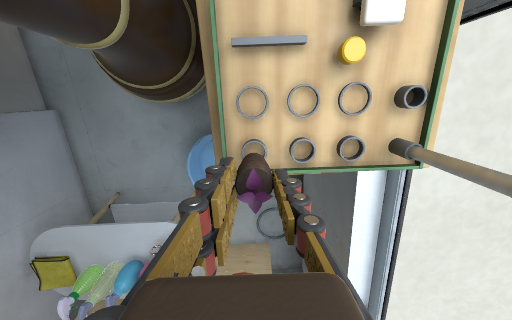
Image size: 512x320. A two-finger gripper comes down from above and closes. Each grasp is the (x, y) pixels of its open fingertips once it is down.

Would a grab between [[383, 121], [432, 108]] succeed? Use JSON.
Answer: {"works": false, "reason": "slips"}

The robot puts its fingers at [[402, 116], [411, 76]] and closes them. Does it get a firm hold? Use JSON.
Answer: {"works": true}

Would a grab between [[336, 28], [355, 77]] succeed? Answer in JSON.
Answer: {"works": true}

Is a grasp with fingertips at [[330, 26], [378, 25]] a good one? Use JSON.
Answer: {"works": false, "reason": "misses"}

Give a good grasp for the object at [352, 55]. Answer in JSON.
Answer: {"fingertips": [[341, 32], [352, 73]]}

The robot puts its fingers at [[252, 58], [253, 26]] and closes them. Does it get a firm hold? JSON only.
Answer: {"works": true}

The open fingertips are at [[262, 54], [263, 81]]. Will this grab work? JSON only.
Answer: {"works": false, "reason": "misses"}

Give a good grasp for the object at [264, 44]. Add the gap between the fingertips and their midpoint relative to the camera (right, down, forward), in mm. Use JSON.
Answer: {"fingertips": [[268, 56], [269, 28]], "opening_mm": 31, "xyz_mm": [16, -144, 250]}

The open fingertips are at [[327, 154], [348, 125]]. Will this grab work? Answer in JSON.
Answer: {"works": false, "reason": "slips"}

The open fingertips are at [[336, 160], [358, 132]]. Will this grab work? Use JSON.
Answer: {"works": true}

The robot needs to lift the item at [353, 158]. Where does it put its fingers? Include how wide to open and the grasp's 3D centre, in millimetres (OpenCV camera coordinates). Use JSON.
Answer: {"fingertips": [[331, 142], [368, 148]], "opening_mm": 56, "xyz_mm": [134, -20, 290]}

